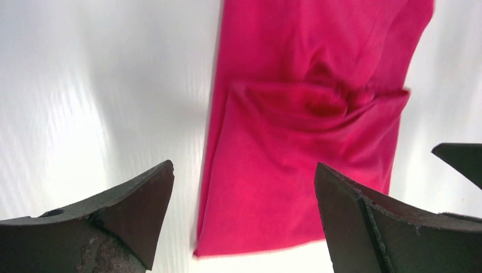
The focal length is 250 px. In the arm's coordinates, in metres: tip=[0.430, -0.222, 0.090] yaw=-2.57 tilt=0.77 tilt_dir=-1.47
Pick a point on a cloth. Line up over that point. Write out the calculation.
Cloth: at (310, 96)
Spot straight below the gripper: (209, 141)
Gap right in the image ~ 0.088 m
Gap up in the image ~ 0.039 m
Image right, in the arm's axes = (cos(yaw), sin(yaw)) = (cos(-2.57), sin(-2.57)) = (-0.841, -0.541)
Image up, in the arm's axes = (-sin(yaw), cos(yaw)) = (0.541, -0.841)
Move = gap right * image right + gap up * image up = 0.088 * (-0.841, -0.541) + 0.039 * (0.541, -0.841) = (-0.053, -0.080) m
New position = tip + move = (0.430, -0.222) + (-0.053, -0.080) = (0.377, -0.302) m
Distance to move = sqrt((-0.053)**2 + (-0.080)**2) = 0.096 m
Lined up before the move (within 0.02 m)? 0.096 >= 0.02, so no
